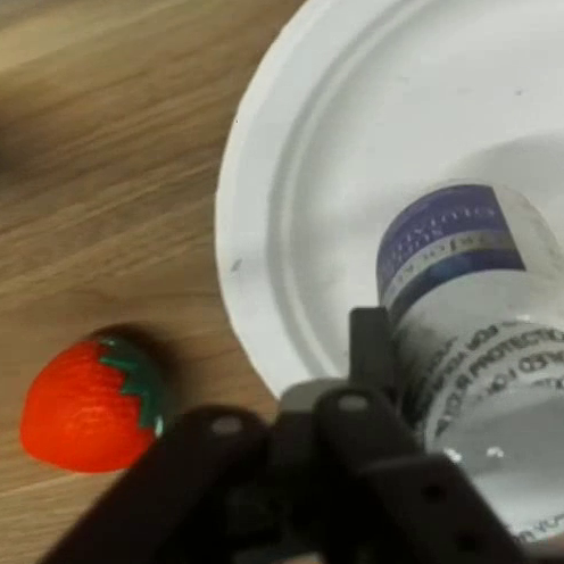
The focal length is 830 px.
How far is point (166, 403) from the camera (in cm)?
28.4
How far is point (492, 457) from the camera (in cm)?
14.5
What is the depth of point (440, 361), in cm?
15.0
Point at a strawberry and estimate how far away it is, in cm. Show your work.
Position in the image: (88, 405)
Edges: (25, 403), (162, 403)
Size in the image = 162 - 25 = 137 px
Actual size ~ 4.4 cm
Distance = focal length * actual size / size in the image = 830 * 4.4 / 137 = 26.7 cm
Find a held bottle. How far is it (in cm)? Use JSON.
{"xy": [502, 348], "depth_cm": 14.5}
